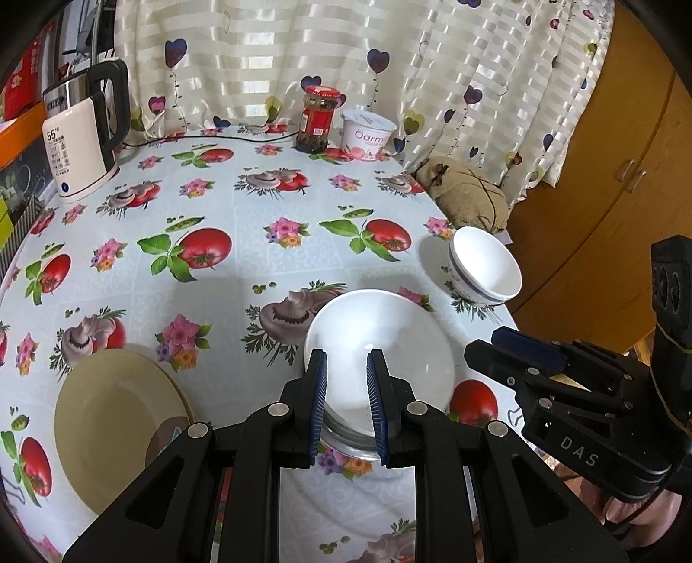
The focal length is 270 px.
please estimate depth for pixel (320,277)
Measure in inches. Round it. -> 12 in
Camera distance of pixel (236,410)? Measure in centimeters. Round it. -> 19 cm
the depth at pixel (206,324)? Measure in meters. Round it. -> 0.23 m
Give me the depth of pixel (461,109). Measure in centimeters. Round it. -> 60 cm
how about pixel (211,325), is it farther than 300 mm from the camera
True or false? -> false
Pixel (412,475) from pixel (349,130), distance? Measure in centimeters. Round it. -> 55 cm
